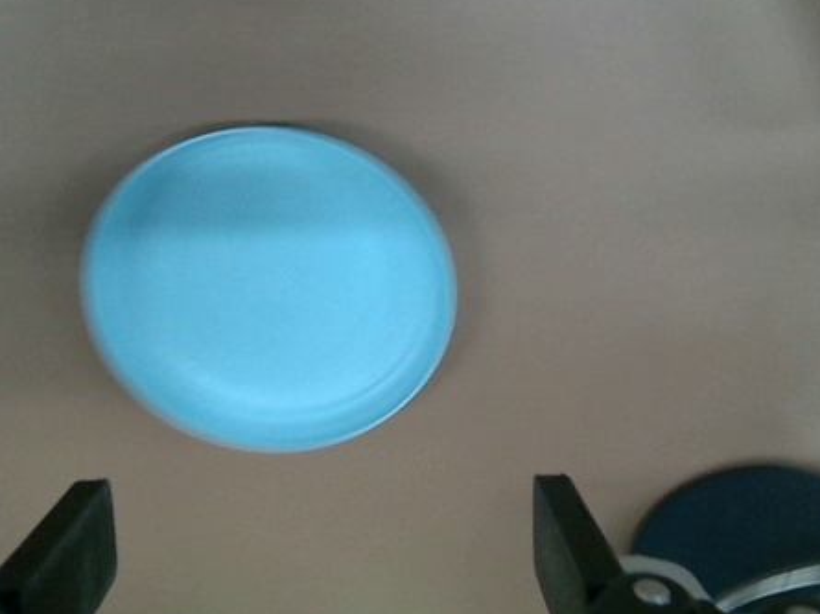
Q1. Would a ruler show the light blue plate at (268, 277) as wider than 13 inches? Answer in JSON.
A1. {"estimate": false}

